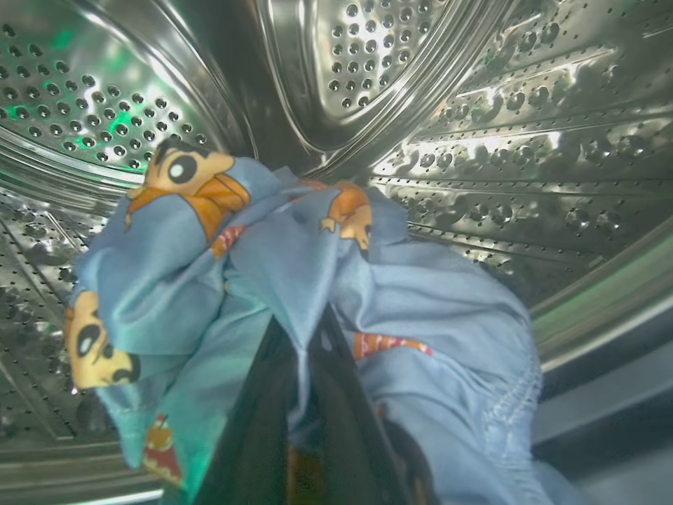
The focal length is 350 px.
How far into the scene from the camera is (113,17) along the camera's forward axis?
0.196m

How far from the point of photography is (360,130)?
32.4 centimetres

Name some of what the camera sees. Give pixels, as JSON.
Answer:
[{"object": "light blue cloth", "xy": [181, 280]}]

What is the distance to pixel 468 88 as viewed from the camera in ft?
0.872

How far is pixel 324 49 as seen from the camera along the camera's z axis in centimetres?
26.4

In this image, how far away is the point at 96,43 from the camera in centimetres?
20.7

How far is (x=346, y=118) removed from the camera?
12.35 inches

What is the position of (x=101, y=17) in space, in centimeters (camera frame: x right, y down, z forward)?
(-14.5, -14.5, 19.5)

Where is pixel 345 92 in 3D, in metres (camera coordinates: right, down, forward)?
(0.007, -0.138, 0.297)

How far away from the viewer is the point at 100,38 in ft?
0.673

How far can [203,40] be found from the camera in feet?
0.723
